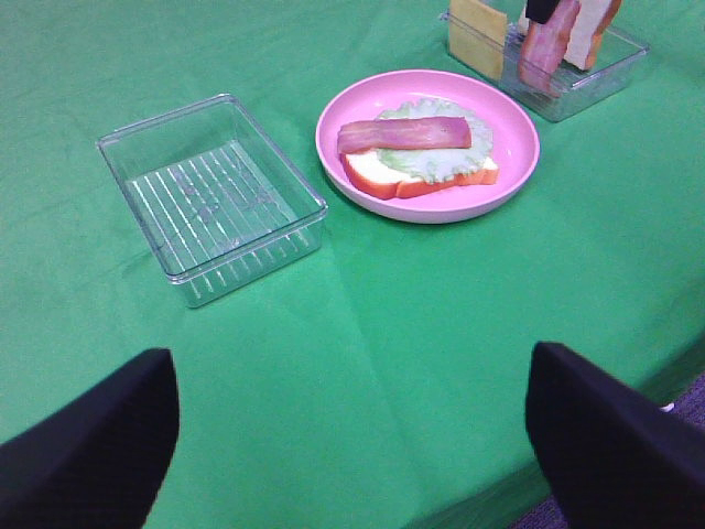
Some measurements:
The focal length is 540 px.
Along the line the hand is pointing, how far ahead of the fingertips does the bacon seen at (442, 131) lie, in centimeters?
42 cm
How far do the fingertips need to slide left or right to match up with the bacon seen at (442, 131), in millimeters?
93 mm right
